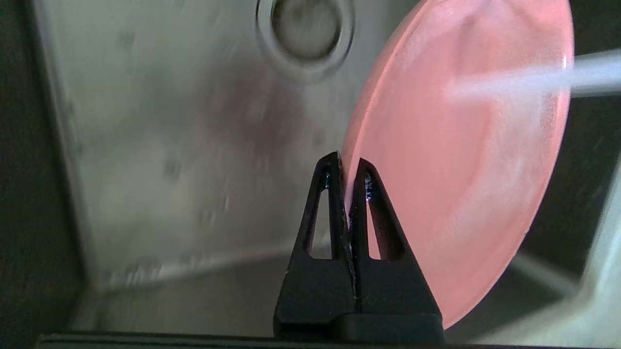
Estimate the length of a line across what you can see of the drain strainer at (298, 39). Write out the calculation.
Actual size ≈ 10.5 cm
Edges: (259, 39), (351, 39)
Size in the image = 351 - 259 = 92 px
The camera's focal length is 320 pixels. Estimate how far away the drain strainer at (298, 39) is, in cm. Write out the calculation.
Depth = focal length × actual size / size in the image = 320 × 10.5 / 92 = 36.5 cm
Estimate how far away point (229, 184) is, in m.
0.351
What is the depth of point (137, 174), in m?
0.310
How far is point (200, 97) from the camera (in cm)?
32.4
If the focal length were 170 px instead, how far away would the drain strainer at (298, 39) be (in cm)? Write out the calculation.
Depth = focal length × actual size / size in the image = 170 × 10.5 / 92 = 19.4 cm
